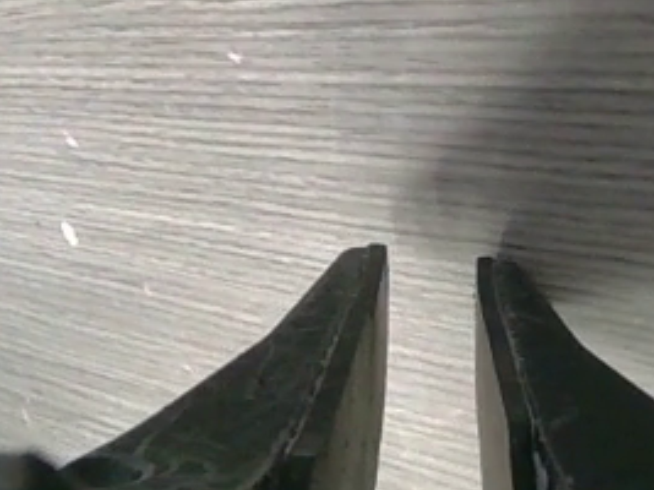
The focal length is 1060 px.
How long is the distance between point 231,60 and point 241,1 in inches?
0.44

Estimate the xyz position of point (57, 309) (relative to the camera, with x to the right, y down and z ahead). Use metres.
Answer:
(-0.061, 0.014, 0.253)

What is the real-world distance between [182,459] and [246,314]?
0.395 feet

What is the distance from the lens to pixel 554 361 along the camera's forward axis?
4.01 inches

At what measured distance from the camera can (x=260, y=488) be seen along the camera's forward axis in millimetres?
71

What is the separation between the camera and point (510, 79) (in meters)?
0.13

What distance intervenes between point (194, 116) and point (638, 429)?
0.348ft

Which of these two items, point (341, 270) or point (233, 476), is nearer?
point (233, 476)

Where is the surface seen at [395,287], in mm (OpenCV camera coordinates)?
(11, 7, 167)

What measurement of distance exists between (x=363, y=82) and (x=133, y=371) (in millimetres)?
124

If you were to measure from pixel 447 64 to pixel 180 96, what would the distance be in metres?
0.06

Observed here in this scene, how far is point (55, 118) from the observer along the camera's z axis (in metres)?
0.20

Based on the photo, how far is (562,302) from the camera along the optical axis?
14.5 centimetres

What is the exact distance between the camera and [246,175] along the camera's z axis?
174 millimetres

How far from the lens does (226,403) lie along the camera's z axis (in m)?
0.09

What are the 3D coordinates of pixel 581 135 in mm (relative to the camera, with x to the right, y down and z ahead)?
(31, -13, 125)

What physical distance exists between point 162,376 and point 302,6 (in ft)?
0.39

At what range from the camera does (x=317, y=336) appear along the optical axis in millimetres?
111

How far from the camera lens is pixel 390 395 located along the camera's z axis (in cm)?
18.7
